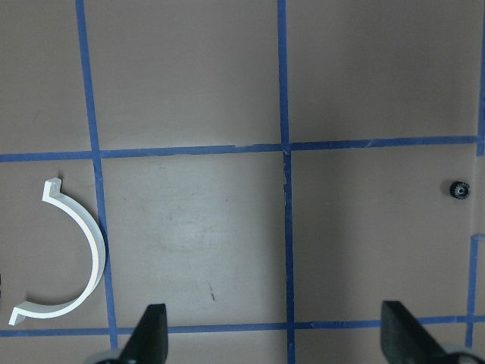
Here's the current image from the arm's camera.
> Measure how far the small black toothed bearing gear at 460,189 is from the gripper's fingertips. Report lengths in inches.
15 inches
